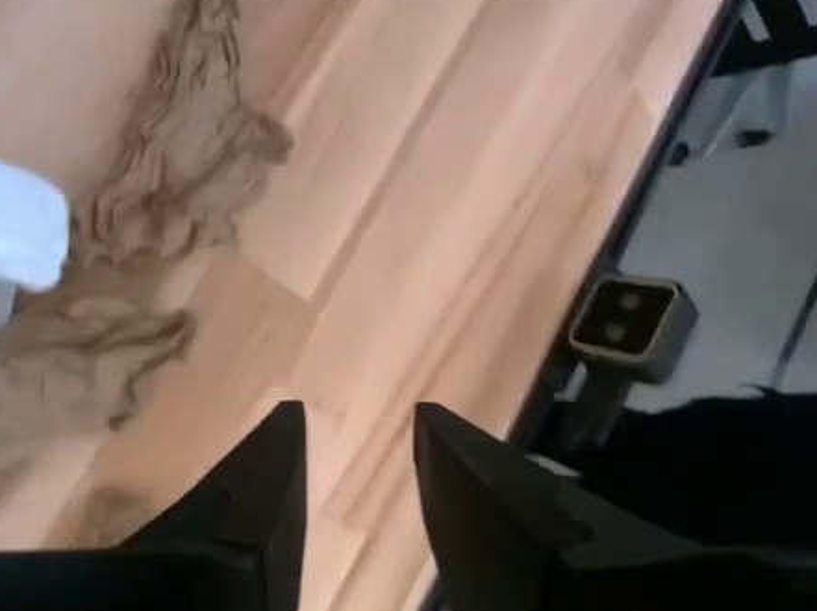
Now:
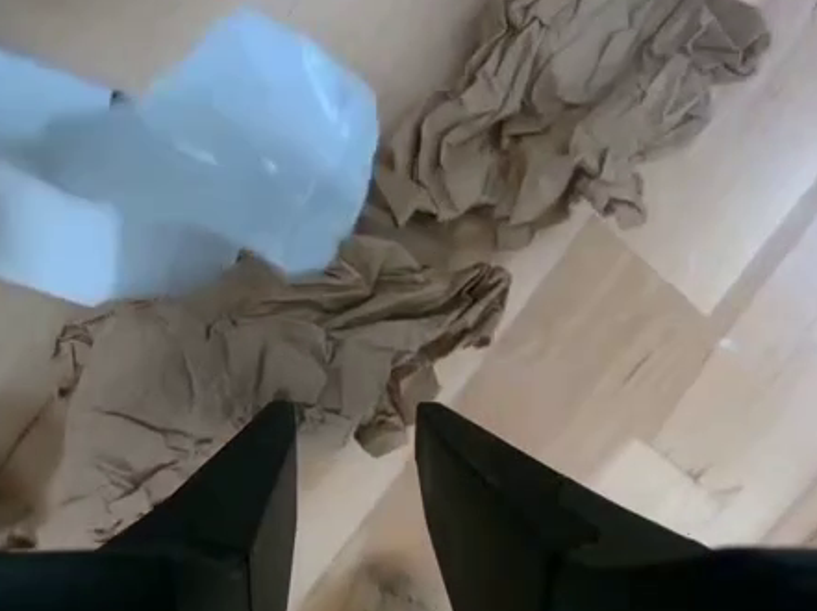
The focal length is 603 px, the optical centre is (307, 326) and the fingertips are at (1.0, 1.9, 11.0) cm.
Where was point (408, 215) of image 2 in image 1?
[90, 259]
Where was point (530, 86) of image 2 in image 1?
[163, 172]
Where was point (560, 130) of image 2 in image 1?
[184, 198]
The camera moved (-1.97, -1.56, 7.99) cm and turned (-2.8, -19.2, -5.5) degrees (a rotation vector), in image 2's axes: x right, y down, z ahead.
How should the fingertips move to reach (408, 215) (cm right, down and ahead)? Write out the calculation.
Same point in image 1: (90, 259)
Lens distortion: small
With the camera's turn undone = (90, 259) rotated by (2.8, 19.2, 5.5) degrees = (308, 223)
Disparity in x = 308 − 408 = -100 px
Pixels from centre = 308 − 307 = 1 px
Depth = (focal length × move right − pixels from centre × move ahead) / disparity = (603 × (-1.97) − 1 × 7.99) / (-100) = (-1187.91 − 7.99) / (-100) = -1195.9 / (-100) = 12.0 cm
Right of the camera = (x − centre x) × depth / focal length = (408 − 307) × 12.0 / 603 = 2.0 cm
Down from the camera = (y − centre y) × depth / focal length = (215 − 326) × 12.0 / 603 = -2.2 cm
From the fingertips = (right, down, depth) − fingertips = (2.0, -2.2, 12.0) − (1.0, 1.9, 11.0) = (1.0, -4.1, 1.0) cm
Between the fingers? no
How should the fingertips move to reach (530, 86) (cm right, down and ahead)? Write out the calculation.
Same point in image 1: (163, 172)
Lens distortion: small
With the camera's turn undone = (163, 172) rotated by (2.8, 19.2, 5.5) degrees = (384, 140)
Disparity in x = 384 − 530 = -146 px
Pixels from centre = 384 − 307 = 77 px
Depth = (focal length × move right − pixels from centre × move ahead) / disparity = (603 × (-1.97) − 77 × 7.99) / (-146) = (-1187.91 − 615.23) / (-146) = -1803.14 / (-146) = 12.4 cm
Right of the camera = (x − centre x) × depth / focal length = (530 − 307) × 12.4 / 603 = 4.6 cm
Down from the camera = (y − centre y) × depth / focal length = (86 − 326) × 12.4 / 603 = -4.9 cm
From the fingertips = (right, down, depth) − fingertips = (4.6, -4.9, 12.4) − (1.0, 1.9, 11.0) = (3.6, -6.8, 1.4) cm
Between the fingers? no
